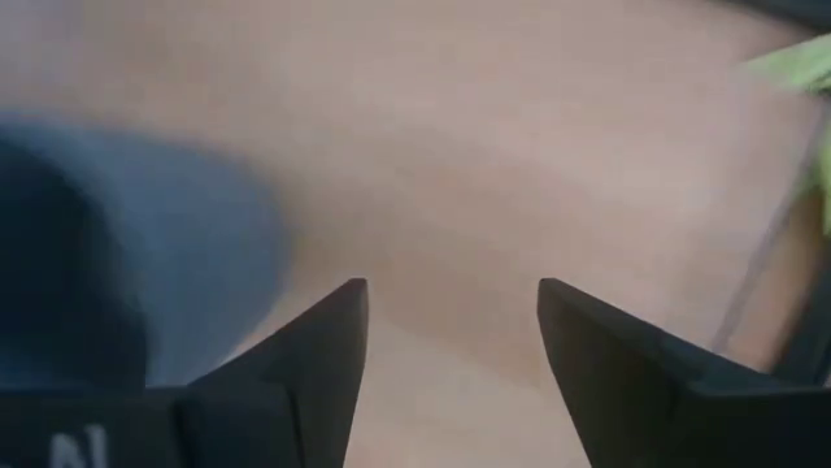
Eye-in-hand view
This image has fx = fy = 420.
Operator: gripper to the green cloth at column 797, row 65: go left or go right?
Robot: right
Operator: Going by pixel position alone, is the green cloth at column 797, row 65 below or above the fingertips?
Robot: above
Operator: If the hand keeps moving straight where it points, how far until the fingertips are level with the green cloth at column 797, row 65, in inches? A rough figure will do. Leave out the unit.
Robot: 3
